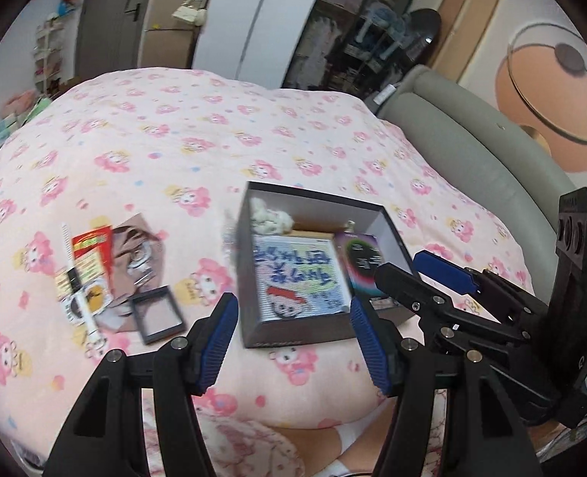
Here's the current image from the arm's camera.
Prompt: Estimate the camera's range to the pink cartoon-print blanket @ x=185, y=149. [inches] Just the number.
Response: 20.9

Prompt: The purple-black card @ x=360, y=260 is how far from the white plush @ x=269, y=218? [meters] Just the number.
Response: 0.193

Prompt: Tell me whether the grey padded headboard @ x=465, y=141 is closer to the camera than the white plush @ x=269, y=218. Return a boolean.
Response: False

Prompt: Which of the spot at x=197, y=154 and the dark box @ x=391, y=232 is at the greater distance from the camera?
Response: spot at x=197, y=154

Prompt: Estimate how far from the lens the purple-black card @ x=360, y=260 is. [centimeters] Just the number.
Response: 44.3

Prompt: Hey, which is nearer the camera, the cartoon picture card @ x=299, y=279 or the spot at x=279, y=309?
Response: spot at x=279, y=309

